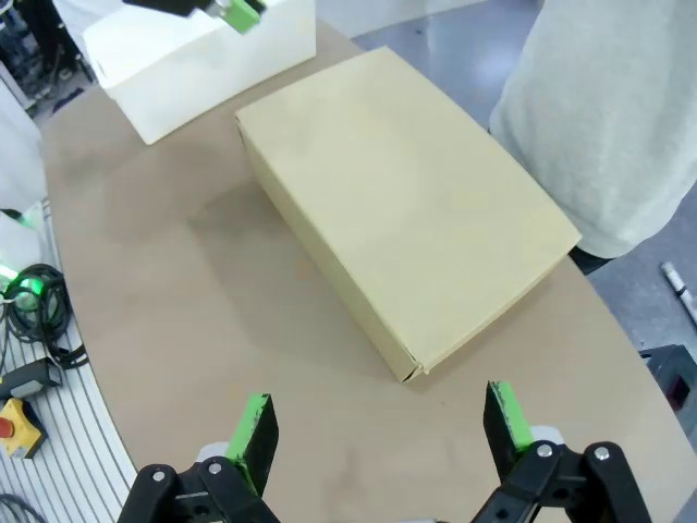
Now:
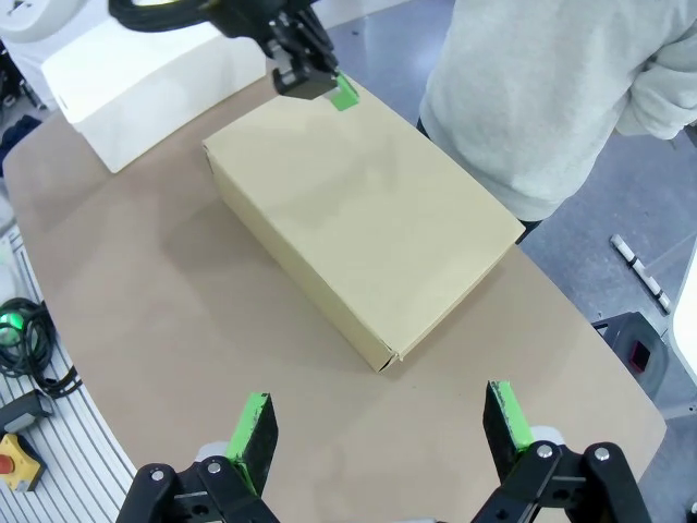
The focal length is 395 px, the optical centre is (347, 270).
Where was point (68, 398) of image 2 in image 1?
[78, 370]
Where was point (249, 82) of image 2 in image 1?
[296, 62]
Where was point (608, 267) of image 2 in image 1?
[656, 295]
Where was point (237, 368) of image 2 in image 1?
[250, 361]
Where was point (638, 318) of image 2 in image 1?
[682, 352]
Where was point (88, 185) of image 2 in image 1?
[121, 155]
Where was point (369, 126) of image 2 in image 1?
[418, 111]
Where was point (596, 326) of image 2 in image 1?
[641, 354]
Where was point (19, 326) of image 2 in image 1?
[38, 292]
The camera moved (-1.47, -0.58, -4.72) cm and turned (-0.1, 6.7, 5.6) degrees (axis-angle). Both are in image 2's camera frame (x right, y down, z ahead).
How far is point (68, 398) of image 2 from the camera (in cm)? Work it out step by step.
In image 1: (78, 370)
Lens distortion: too large to triangulate
Depth ≈ 53.5 cm
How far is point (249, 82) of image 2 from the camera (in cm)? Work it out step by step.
In image 1: (296, 62)
Lens distortion: too large to triangulate
Depth ≈ 64.2 cm
